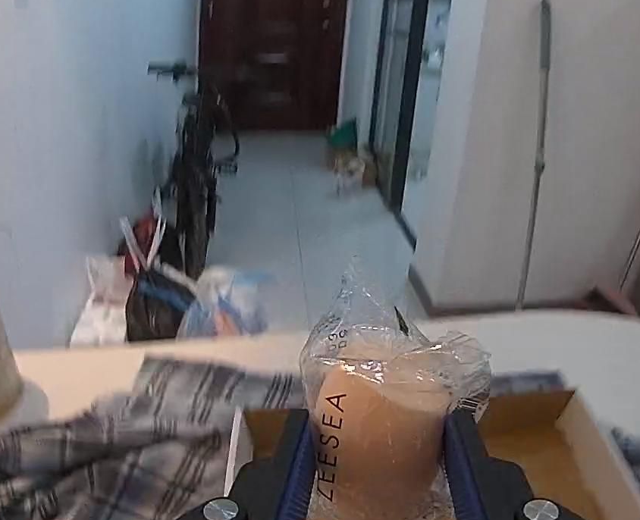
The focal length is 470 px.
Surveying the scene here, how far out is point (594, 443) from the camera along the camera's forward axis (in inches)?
9.92

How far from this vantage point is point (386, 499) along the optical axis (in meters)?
0.11

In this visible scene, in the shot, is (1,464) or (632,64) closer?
(1,464)

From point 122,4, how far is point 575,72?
1768 millimetres

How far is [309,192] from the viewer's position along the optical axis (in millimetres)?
2819

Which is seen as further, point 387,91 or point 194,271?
point 387,91

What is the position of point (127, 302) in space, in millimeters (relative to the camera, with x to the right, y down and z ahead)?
(-615, 124, 1386)

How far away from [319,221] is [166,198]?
2.645 feet

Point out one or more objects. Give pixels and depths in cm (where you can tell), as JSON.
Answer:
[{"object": "plaid cloth", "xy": [2, 518]}, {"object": "open cardboard tray", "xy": [563, 473], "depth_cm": 26.4}]

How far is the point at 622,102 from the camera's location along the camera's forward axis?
4.286 feet

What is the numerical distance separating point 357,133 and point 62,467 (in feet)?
10.42

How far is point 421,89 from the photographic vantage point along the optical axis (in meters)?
2.31

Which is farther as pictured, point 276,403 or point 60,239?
point 60,239

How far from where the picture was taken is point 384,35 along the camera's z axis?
2.68 metres

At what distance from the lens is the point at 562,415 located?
29.1 centimetres

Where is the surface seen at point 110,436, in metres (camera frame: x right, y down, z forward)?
(-0.138, 0.109, 0.263)

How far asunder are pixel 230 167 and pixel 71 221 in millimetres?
967

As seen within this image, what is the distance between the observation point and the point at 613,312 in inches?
59.54
